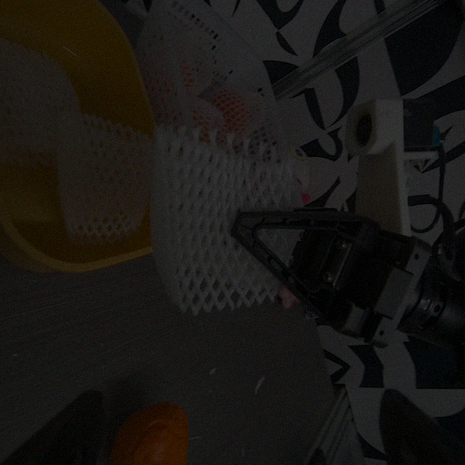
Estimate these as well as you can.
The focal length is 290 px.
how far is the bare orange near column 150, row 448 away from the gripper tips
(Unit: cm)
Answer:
18.0 cm.
